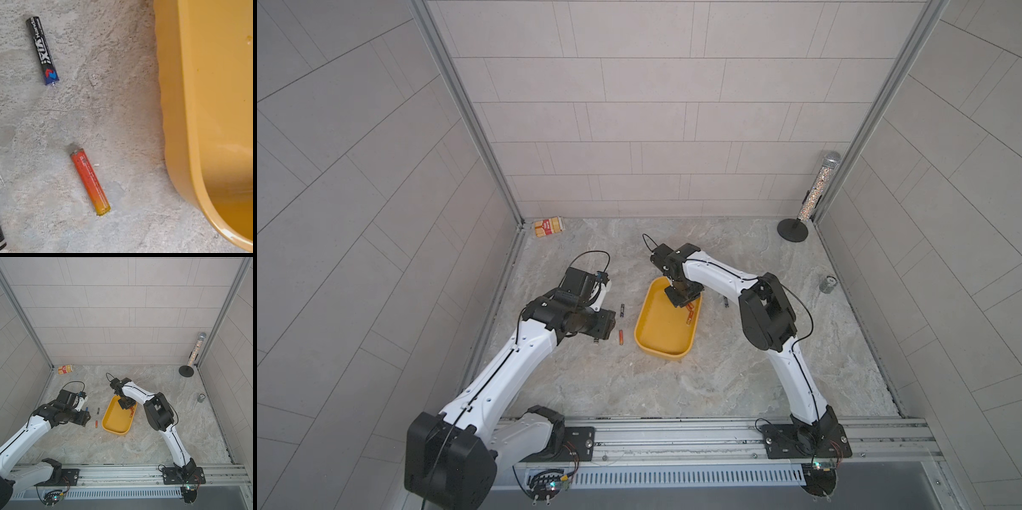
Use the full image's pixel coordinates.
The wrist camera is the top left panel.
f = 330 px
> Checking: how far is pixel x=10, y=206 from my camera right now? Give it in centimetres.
20.9 cm
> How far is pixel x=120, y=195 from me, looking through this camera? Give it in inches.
9.0 in
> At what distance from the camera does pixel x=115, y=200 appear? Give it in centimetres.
22.9 cm
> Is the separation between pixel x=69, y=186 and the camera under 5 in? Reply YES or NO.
NO
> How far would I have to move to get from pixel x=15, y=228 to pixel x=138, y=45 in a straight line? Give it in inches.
5.6 in
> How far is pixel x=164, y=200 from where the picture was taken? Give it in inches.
9.4 in
